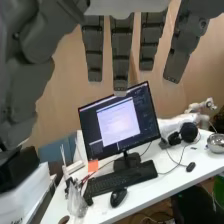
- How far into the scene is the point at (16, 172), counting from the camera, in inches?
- 33.4 inches.
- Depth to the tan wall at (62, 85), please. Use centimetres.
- 254.2 centimetres.
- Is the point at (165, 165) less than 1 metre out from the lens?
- Yes.
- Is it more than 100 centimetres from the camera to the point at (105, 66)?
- Yes.
